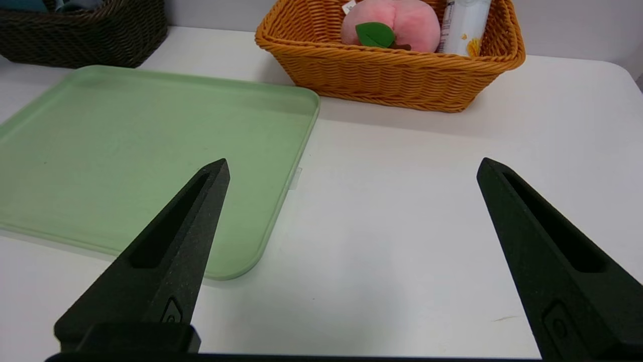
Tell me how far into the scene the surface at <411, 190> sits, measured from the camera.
Close to 33.0 cm.
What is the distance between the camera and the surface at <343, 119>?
The depth is 40.6 cm.
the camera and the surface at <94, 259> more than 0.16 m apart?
Yep.
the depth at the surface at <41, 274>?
Approximately 27.6 cm.
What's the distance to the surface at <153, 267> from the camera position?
Roughly 8.3 cm.
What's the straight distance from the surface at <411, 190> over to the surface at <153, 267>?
It comes to 28.0 cm.
